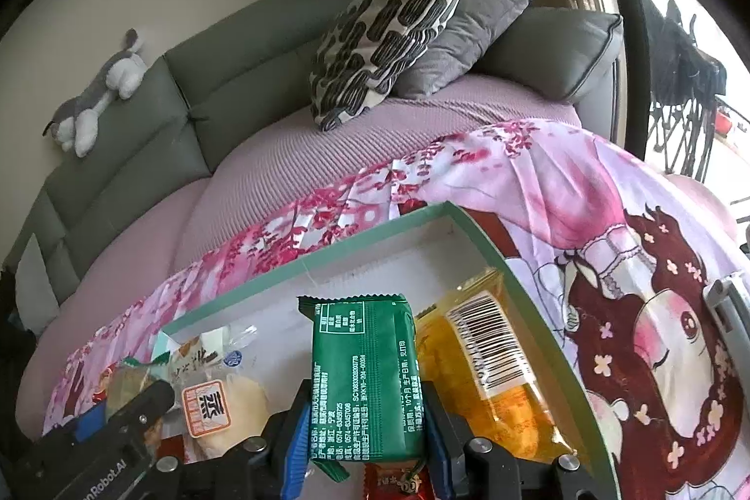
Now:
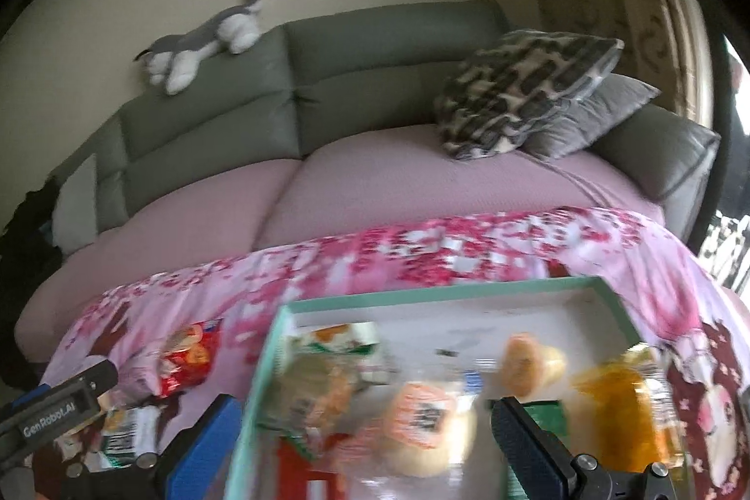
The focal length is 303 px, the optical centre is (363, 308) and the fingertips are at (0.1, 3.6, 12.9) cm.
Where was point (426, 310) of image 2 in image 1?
[266, 299]
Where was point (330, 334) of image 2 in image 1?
[188, 348]
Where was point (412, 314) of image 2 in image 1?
[255, 306]
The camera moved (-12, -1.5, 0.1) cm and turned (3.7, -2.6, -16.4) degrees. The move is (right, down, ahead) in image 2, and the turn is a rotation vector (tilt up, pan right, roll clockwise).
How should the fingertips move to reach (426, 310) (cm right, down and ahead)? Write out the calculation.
Same point in image 1: (266, 299)
Lens distortion: small
Without the rotation = (266, 299) rotated by (-3.7, 2.6, 16.4) degrees = (285, 294)
Disparity in x = 285 - 426 = -141 px
Pixels from centre = 285 - 363 = -78 px
Depth = (focal length × move right - pixels from centre × move ahead) / disparity = (303 × (-12) - (-78) × 0.1) / (-141) = (-3636 - (-7.8)) / (-141) = -3628.2 / (-141) = 25.7 cm
Right of the camera ≈ 5.5 cm
Down from the camera ≈ 0.2 cm
Offset = (right, down, depth) - fingertips = (5.5, 0.2, 25.7) - (0.1, 3.6, 12.9) = (5.4, -3.4, 12.8) cm
Between the fingers? no
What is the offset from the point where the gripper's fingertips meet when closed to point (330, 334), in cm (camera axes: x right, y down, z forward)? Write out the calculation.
Same point in image 1: (188, 348)
Lens distortion: too large to triangulate
Estimated depth ≈ 23.4 cm
Right of the camera = (x - centre x) × depth / focal length = (330 - 363) × 23.4 / 303 = -2.5 cm
Down from the camera = (y - centre y) × depth / focal length = (334 - 308) × 23.4 / 303 = 2.0 cm
Offset = (right, down, depth) - fingertips = (-2.5, 2.0, 23.4) - (0.1, 3.6, 12.9) = (-2.6, -1.6, 10.5) cm
Between the fingers? no
